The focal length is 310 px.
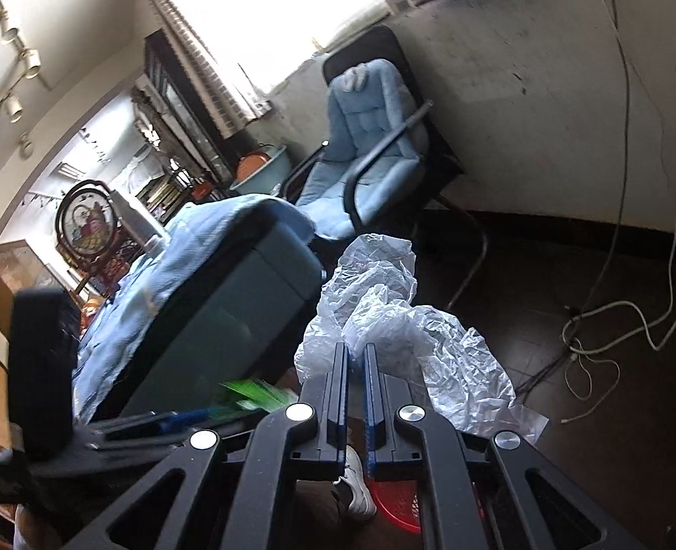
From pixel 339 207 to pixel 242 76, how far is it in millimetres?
1012

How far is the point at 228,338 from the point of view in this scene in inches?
11.36

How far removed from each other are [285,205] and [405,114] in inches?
23.94

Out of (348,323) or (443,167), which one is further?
(443,167)

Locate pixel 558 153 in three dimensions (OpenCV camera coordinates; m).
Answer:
(0.634, -0.355, 0.680)

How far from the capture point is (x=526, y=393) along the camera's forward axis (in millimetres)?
664

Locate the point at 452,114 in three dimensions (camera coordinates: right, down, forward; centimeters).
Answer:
(35.9, -51.5, 84.4)

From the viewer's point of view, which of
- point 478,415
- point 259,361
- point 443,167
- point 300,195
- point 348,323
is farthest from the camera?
point 300,195

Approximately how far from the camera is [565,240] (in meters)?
0.857

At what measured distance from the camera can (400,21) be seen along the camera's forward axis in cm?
67.1

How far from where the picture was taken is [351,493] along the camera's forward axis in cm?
66.6

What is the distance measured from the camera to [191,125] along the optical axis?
192.5 cm

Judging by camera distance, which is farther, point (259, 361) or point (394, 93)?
point (394, 93)

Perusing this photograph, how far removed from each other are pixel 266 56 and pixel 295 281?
4.404ft

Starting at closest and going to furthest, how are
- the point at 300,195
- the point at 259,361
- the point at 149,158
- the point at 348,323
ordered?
the point at 348,323 < the point at 259,361 < the point at 300,195 < the point at 149,158

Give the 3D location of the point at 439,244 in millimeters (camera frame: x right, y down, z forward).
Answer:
(434, -130, 1273)

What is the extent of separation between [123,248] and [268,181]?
89.1cm

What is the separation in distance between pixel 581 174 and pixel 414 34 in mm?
647

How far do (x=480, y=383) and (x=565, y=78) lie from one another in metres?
0.840

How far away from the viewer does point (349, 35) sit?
2.677 feet

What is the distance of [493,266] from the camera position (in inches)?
39.90

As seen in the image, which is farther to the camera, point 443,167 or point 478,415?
point 443,167

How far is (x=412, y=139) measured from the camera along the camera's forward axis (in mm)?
753
